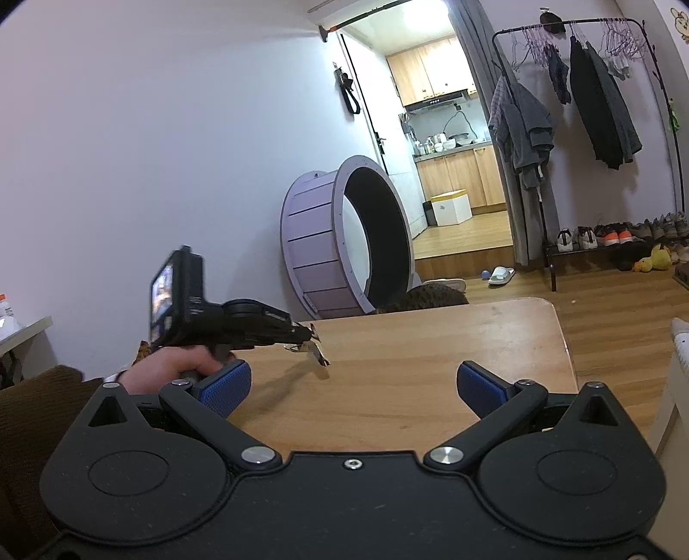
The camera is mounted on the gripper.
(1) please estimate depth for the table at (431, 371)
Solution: About 355 millimeters from the camera.
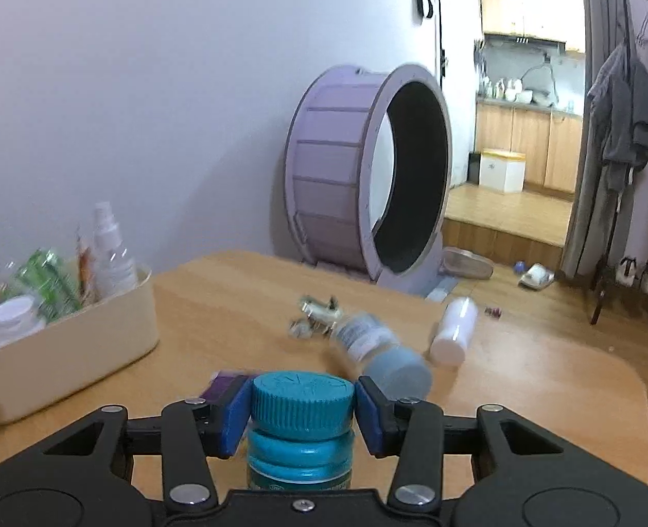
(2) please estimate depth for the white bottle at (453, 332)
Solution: About 306 millimeters from the camera.
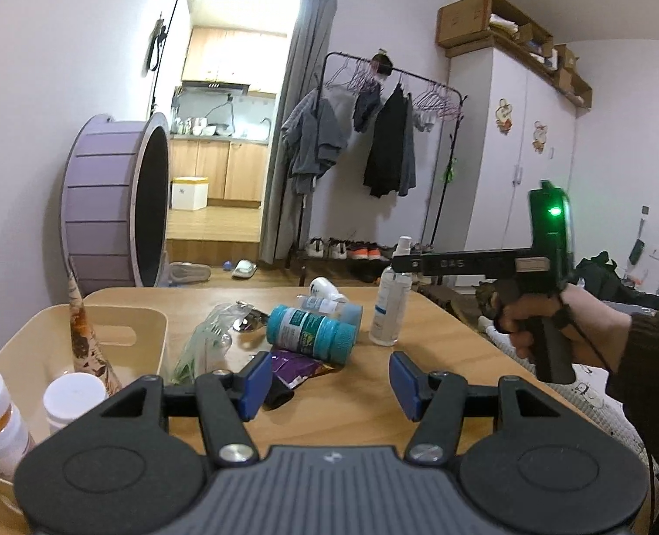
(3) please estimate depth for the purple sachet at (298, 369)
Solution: About 304 millimeters from the camera.
